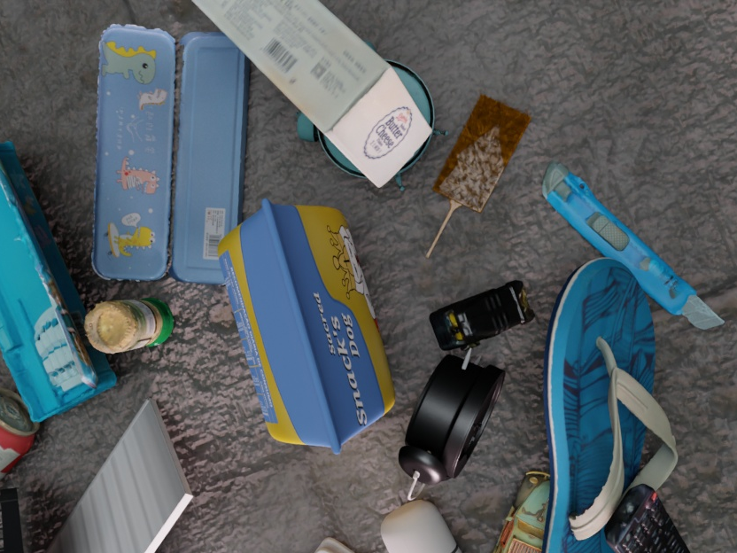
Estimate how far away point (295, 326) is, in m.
0.51
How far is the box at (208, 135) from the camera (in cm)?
67.5
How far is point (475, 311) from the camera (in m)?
0.59
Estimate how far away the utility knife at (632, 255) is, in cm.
61.3
